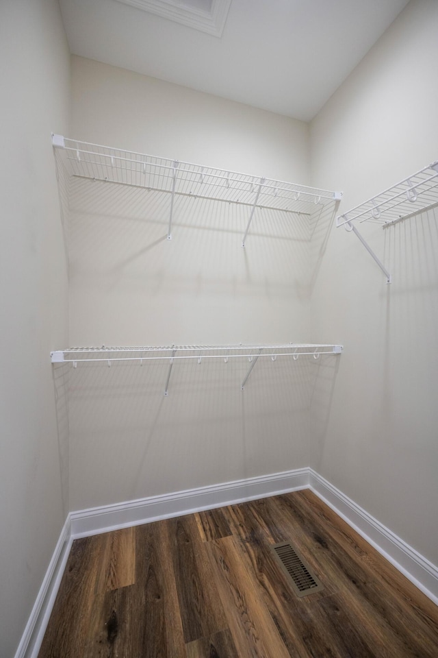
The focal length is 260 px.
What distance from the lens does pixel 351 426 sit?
5.44 ft

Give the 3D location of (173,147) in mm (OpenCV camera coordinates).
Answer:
(-289, -1151, 1665)

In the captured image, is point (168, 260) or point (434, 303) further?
point (168, 260)

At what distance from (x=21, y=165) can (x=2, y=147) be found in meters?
0.13

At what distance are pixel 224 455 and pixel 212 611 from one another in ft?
2.51

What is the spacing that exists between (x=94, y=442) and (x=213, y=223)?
5.11ft

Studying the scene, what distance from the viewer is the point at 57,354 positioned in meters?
1.23

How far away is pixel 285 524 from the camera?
1.64 meters

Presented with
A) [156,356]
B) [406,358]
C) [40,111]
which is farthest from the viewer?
[156,356]

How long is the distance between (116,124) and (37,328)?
1.32 metres

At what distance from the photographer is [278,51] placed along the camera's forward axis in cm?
151

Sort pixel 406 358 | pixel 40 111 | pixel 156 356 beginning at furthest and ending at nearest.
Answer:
pixel 156 356
pixel 406 358
pixel 40 111

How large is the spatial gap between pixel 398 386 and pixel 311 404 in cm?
76

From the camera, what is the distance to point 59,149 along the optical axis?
4.34 feet

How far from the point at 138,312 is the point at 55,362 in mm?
532

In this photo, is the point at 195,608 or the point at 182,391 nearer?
the point at 195,608

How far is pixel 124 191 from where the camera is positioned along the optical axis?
1.58 metres

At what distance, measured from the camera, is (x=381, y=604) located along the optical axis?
1.16 meters

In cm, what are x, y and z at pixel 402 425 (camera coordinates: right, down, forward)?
(94, 50, 135)

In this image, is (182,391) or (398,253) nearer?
(398,253)

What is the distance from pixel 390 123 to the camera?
1389 millimetres

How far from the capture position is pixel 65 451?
144cm

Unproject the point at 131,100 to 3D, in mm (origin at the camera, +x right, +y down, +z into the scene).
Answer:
(-536, -1392, 1597)
